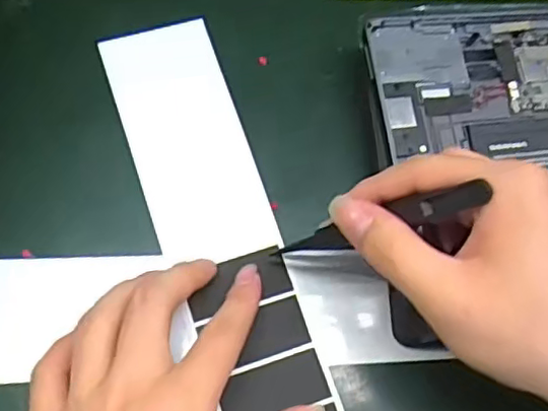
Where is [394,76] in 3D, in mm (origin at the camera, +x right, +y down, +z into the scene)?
(61, -64, 324)

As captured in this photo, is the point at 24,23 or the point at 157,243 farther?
the point at 24,23

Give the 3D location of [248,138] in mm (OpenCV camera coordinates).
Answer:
(-13, -34, 335)

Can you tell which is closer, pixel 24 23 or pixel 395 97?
pixel 395 97

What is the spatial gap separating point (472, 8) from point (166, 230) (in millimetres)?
198

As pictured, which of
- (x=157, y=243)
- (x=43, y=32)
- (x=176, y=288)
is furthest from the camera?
(x=43, y=32)

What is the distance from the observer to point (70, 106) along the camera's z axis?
34.4 cm

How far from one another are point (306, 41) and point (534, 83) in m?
0.124

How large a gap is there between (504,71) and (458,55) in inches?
1.01

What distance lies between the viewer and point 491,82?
327mm

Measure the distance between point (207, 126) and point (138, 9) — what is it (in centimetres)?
7.8

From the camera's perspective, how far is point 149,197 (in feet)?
1.060

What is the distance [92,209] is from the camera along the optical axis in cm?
32.3

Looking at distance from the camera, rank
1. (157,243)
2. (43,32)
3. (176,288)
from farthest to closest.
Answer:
1. (43,32)
2. (157,243)
3. (176,288)

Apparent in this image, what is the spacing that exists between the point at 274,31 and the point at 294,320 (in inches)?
6.37

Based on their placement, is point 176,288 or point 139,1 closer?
point 176,288

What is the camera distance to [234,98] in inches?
13.54

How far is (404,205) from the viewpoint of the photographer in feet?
0.822

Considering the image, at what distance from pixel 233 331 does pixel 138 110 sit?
0.136 meters

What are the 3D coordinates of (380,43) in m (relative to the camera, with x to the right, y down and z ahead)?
(0.054, -0.081, 0.328)

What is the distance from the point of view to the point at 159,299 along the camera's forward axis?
10.31 inches

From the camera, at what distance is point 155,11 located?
362 mm

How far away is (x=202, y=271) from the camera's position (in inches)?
11.49
